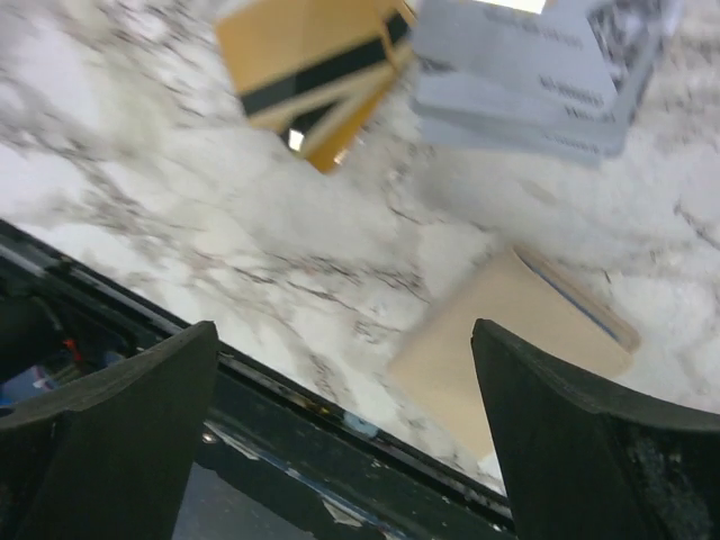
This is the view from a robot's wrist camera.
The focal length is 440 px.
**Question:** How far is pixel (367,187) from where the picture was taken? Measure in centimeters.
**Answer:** About 22.9 centimeters

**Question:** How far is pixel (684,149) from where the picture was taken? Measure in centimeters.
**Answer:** About 16.8 centimeters

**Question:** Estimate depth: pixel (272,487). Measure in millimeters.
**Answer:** About 371 millimeters

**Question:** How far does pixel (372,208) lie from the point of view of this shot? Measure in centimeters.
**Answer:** About 23.2 centimeters

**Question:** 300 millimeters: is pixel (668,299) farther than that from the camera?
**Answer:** No

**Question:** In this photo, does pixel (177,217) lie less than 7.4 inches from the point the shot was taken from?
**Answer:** No

